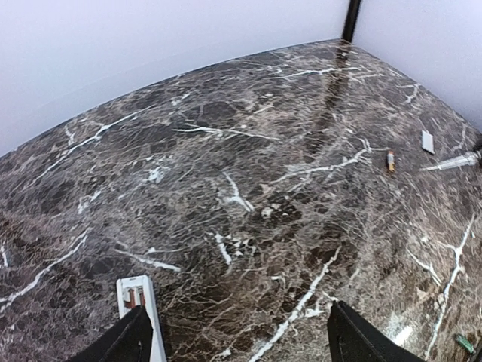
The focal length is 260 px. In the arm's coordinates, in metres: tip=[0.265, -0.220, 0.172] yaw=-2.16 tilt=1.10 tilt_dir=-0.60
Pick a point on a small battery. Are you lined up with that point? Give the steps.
Small battery: pixel (390, 156)
Where the gripper would land if lowered straight down: (235, 343)
Error right in the picture ~ 0.249 m
Error up in the picture ~ 0.243 m
Picture right, in the arm's axes = (cos(yaw), sin(yaw)) = (cos(-2.16), sin(-2.16)) = (-0.556, -0.831)
Picture up, in the arm's axes = (-sin(yaw), cos(yaw)) = (0.831, -0.556)
Move = error right * picture right + error up * picture up = 0.249 * (-0.556, -0.831) + 0.243 * (0.831, -0.556) = (0.063, -0.342) m
Target = tip + move = (0.265, -0.220) + (0.063, -0.342) = (0.328, -0.562) m
Distance to move = sqrt(0.063**2 + (-0.342)**2) = 0.348 m
Lined up (within 0.02 m)? 0.348 >= 0.02, so no
